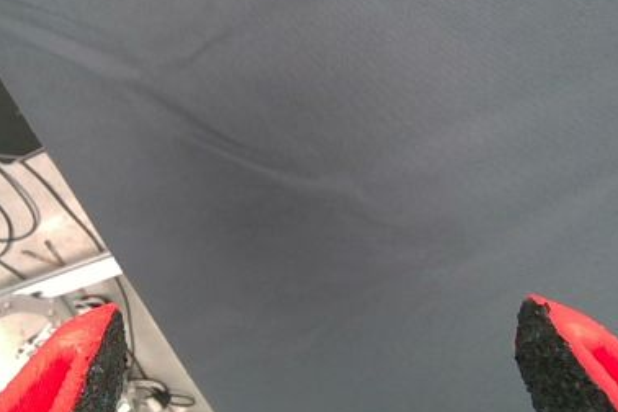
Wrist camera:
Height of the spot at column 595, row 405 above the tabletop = 21.2 centimeters
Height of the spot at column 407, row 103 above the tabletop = 0.0 centimeters
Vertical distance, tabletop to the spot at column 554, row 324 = 20.0 centimeters
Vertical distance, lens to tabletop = 26.9 centimeters
